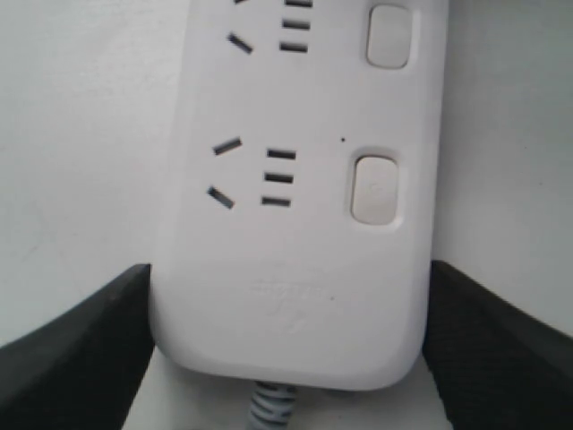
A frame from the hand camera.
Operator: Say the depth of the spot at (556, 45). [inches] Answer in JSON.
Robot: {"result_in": 5.9}
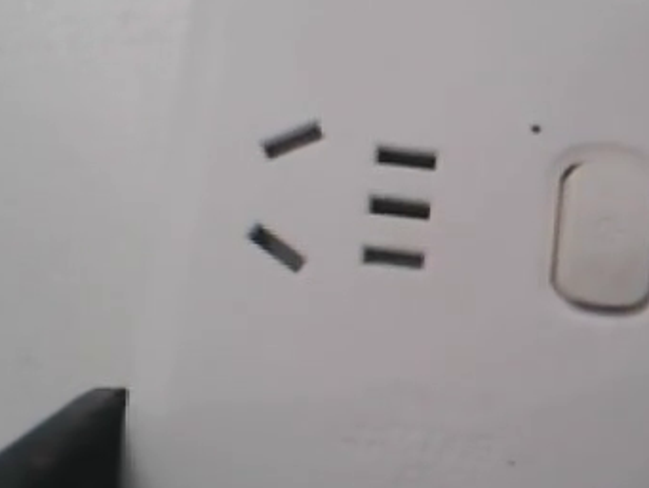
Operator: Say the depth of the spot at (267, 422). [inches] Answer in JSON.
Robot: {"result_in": 4.3}
